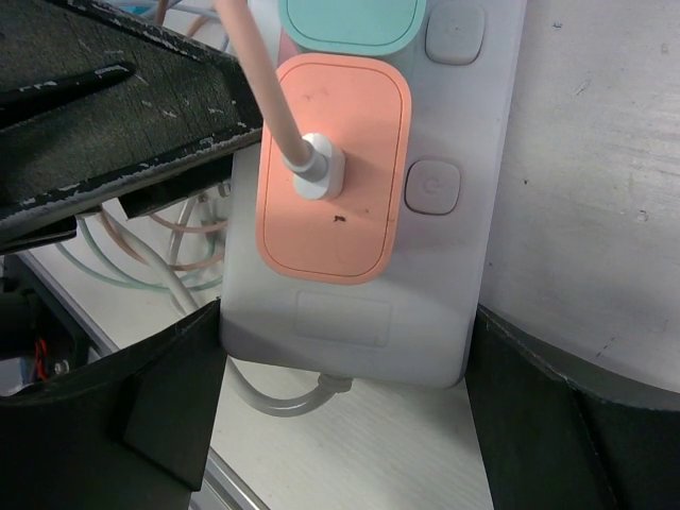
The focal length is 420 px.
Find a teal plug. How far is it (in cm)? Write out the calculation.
Pixel: (351, 21)
Edges: (284, 28), (419, 28)
Span in the image = 419 - 284 = 135 px
Actual span ≈ 3.2 cm
Depth = focal length × actual span / span in the image = 420 × 3.2 / 135 = 10.0 cm
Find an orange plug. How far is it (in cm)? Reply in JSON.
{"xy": [351, 228], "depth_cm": 9.8}
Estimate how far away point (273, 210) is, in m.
0.099
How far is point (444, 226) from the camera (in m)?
0.120
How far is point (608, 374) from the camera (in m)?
0.083
